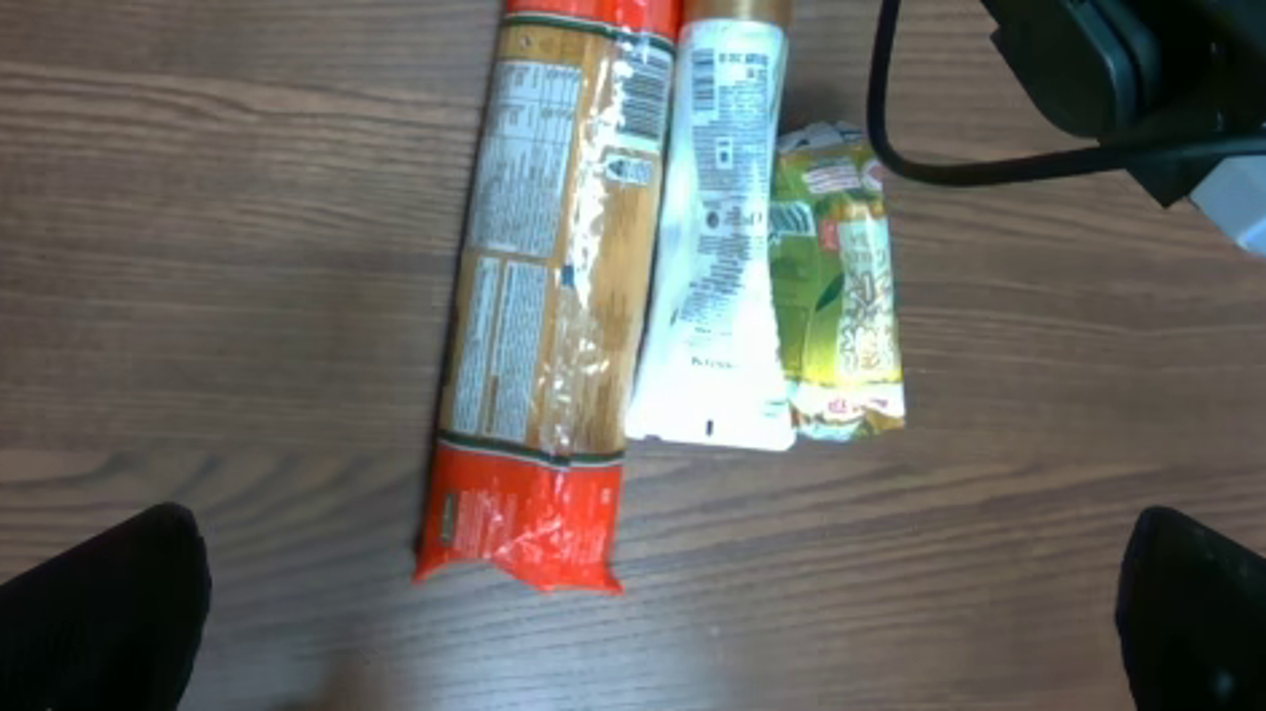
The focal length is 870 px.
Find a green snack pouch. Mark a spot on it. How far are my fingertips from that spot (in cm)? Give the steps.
Where the fingertips would meet: pixel (640, 558), depth ≈ 9.5 cm
Green snack pouch: pixel (835, 285), depth ≈ 37.4 cm
Ahead = object depth - fingertip depth = 37.4 - 9.5 = 27.9 cm
Right of the fingertips ≈ 8.1 cm
Down from the fingertips ≈ -1.8 cm
Distance = sqrt(ahead^2 + right^2 + down^2) = sqrt(27.9^2 + 8.1^2 + (-1.8)^2) = 29.1 cm
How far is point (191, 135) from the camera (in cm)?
37.2
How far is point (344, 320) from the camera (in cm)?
38.4
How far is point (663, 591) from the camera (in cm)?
41.2
